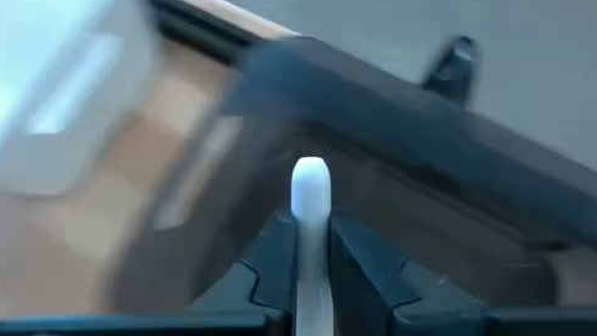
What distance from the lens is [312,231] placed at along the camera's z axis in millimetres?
101

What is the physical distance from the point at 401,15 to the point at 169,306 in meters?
0.99

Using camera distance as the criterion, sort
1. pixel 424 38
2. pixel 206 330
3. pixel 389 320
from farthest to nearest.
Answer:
pixel 424 38, pixel 389 320, pixel 206 330

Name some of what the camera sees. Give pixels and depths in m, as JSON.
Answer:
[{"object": "black bin", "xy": [455, 189], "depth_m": 0.224}, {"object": "marker", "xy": [311, 189], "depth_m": 0.101}]

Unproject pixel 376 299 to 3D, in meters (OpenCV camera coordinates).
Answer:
(0.013, 0.022, 0.067)

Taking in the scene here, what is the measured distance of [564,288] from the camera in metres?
0.21

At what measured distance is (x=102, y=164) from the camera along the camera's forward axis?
233mm

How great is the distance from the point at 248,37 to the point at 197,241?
0.12 m

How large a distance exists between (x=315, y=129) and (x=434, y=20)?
92.4cm

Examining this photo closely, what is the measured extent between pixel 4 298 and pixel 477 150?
0.857 ft

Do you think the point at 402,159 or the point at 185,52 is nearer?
the point at 402,159

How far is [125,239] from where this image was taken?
223 mm

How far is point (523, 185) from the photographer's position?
0.661ft

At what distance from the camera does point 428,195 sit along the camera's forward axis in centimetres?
22.7

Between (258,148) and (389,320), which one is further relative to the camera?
(258,148)

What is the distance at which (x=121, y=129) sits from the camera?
23.9cm

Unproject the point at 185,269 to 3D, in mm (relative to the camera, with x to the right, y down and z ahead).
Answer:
(-62, 56, 219)

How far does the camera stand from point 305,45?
166 mm
